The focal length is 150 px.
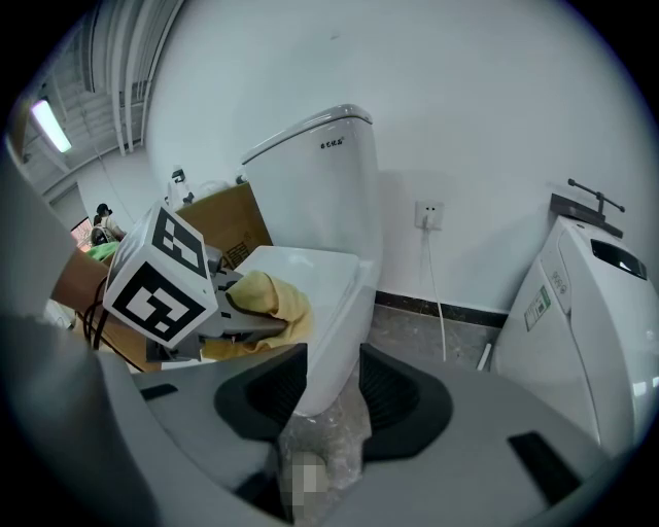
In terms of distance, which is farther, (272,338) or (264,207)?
(264,207)

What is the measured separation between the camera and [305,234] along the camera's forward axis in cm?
41.7

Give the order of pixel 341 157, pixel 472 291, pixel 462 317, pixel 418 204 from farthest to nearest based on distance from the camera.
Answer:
pixel 462 317 > pixel 472 291 > pixel 418 204 > pixel 341 157

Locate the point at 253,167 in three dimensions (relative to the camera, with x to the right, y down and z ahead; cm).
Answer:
(-21.8, -27.6, 36.4)

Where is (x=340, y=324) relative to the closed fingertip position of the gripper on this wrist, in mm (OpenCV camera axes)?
(21, 49, 152)

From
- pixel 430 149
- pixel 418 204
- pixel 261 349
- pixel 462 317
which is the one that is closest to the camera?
pixel 261 349

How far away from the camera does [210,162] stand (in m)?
0.751

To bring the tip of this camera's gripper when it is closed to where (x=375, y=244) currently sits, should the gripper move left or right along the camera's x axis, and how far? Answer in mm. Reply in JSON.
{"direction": "right", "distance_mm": 116}

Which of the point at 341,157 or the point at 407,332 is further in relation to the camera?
the point at 407,332

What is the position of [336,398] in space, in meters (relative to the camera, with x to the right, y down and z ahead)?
(0.015, 0.463, 0.444)

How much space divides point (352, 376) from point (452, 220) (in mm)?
621

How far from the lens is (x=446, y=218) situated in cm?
39.8

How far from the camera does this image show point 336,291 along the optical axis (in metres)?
0.271

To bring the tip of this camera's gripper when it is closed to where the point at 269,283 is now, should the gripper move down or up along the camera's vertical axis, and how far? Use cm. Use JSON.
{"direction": "up", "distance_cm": 3.1}

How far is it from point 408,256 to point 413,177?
0.271 metres

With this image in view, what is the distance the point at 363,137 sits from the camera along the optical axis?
0.246 metres

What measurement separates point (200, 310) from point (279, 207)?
14.88 inches

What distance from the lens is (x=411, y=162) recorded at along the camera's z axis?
36.2cm

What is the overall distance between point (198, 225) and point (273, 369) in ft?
1.774

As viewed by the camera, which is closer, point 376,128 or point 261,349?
point 261,349

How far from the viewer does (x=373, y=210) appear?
33.3 centimetres

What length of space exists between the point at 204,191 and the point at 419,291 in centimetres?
100.7

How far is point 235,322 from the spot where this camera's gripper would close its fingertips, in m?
0.100

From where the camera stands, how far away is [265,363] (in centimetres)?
6.8

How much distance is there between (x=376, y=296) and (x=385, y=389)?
67.9cm

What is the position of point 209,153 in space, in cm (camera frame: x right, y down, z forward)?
(-78.2, -71.9, 71.0)

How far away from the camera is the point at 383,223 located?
1.668 ft
